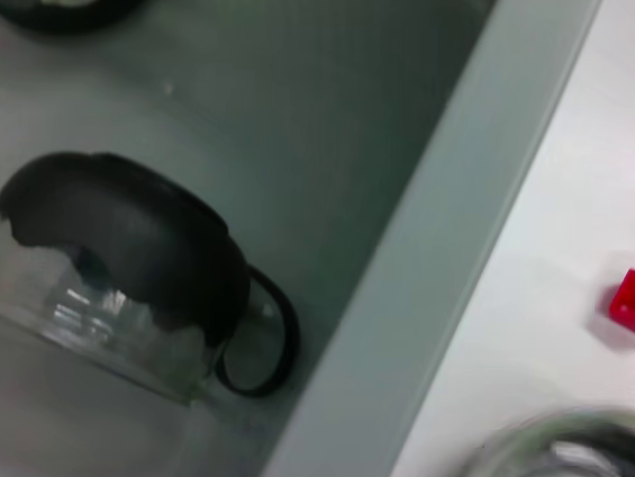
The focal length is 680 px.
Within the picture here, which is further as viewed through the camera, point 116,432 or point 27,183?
point 116,432

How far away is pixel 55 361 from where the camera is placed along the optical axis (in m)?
0.221

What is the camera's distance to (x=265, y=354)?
0.219 meters

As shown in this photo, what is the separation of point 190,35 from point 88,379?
0.431ft

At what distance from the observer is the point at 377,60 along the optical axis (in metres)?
0.249

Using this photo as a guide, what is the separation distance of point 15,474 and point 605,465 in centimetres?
17.9

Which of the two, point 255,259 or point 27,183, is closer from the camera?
point 27,183

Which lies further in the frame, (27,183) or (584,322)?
(584,322)

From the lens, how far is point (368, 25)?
0.254m

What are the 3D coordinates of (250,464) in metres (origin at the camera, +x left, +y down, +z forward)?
(0.021, 0.069, 0.210)

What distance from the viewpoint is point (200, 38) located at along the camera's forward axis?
259 mm

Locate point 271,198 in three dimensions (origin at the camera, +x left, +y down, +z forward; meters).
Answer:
(0.016, -0.014, 0.237)

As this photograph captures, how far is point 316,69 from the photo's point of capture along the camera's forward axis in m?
0.251

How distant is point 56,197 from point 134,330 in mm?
35

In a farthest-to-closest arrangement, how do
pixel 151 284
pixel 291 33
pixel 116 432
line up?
pixel 291 33, pixel 116 432, pixel 151 284

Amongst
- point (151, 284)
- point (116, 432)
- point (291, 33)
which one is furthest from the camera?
point (291, 33)

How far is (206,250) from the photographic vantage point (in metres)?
0.166

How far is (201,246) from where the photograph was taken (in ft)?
0.540

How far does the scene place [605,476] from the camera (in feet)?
0.683

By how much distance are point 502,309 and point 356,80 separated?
9.5cm

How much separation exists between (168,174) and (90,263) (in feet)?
0.306

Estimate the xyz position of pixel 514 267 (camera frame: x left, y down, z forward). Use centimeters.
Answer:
(-6.6, 1.0, 23.2)

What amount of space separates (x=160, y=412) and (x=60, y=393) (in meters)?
0.033
